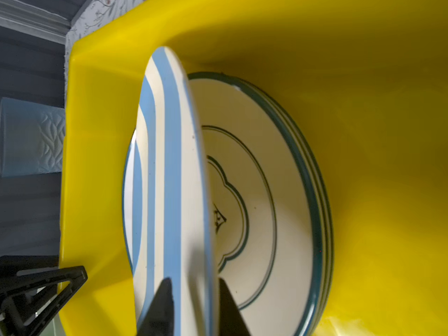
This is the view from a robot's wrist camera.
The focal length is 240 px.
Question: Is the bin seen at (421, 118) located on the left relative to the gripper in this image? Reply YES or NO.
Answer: NO

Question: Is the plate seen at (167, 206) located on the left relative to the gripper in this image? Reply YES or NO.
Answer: YES

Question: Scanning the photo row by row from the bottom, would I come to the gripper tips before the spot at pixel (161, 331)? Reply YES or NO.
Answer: NO

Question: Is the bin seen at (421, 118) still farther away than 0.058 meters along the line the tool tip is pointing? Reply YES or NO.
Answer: NO

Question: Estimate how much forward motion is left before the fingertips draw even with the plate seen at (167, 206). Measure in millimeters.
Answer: About 31 millimeters

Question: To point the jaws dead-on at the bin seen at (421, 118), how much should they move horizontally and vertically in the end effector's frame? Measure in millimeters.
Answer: Right 108 millimeters; up 53 millimeters

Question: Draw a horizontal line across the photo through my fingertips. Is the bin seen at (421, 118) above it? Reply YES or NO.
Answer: YES

